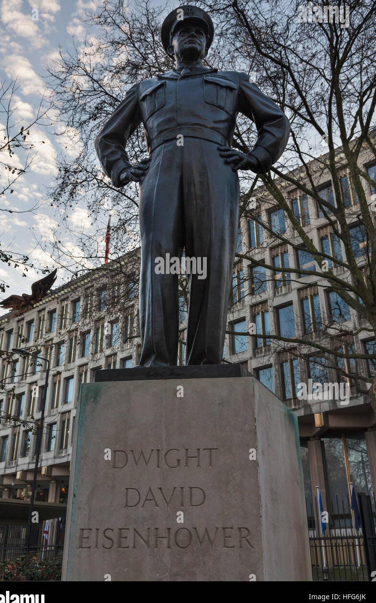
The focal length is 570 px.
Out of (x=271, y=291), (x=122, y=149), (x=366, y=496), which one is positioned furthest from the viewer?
(x=271, y=291)

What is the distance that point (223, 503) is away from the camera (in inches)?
119

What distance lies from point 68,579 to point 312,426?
2905 centimetres

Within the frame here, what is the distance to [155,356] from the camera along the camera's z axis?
12.3 ft

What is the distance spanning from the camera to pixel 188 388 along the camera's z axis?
10.8 ft

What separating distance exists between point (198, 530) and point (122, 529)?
0.40 metres

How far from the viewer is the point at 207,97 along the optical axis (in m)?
4.24

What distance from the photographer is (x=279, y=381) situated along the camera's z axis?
29093mm

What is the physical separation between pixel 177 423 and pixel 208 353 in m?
0.63

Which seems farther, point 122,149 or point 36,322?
point 36,322

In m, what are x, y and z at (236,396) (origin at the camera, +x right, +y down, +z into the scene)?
(0.27, 0.53, 3.24)

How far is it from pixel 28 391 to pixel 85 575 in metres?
51.7

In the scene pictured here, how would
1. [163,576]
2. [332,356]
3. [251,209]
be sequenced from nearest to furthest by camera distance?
[163,576], [251,209], [332,356]

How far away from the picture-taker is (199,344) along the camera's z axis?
3799 millimetres

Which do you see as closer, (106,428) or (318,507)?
(106,428)

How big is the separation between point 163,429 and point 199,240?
135 cm

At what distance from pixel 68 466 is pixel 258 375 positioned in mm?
23198

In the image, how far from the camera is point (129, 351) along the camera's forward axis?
39.1 meters

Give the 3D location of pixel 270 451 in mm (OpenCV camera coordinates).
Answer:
(478, 863, 3342)

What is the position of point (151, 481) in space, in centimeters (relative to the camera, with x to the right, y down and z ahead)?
(-20, 97, 312)

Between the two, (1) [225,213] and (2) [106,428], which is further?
(1) [225,213]

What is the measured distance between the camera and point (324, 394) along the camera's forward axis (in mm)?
26540

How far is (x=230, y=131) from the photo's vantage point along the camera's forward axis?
14.4 feet
